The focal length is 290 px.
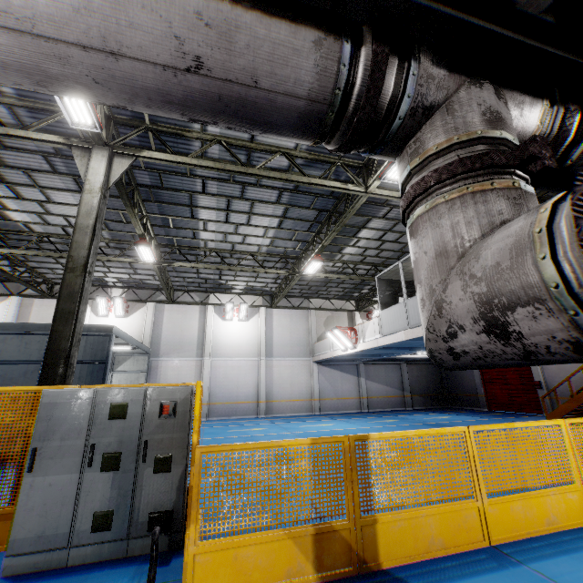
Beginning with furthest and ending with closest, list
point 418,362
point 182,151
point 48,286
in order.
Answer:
point 418,362 > point 48,286 > point 182,151

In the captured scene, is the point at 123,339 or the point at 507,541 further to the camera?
the point at 123,339

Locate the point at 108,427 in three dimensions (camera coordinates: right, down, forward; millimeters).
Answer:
(-2707, 2018, 4320)

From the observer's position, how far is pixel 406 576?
3.43 metres

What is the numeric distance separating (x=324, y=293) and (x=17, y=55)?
23.2 metres

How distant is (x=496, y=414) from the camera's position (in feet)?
63.0

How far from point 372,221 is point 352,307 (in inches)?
510

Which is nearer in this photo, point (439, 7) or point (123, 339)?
point (439, 7)

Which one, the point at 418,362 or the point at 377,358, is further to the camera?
the point at 418,362

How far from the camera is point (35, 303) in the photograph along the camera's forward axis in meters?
19.2

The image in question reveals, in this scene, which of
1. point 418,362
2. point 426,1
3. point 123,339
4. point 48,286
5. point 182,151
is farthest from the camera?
point 418,362

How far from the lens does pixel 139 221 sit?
36.4ft

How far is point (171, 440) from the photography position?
4.48 meters

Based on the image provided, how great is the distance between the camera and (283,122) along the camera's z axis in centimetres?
122

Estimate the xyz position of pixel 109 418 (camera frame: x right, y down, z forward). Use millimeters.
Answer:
(-2703, 1890, 4336)

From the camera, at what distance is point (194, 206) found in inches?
465

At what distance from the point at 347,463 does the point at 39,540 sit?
4.11 meters

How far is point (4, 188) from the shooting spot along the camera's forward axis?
1054 cm

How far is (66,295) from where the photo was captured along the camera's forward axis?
20.1 ft

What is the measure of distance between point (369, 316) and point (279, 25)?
25.6 meters

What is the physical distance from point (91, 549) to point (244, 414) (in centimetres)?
1740

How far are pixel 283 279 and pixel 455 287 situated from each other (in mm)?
18924

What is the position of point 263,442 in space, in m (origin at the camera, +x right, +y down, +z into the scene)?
(-0.35, 1.90, 3.66)
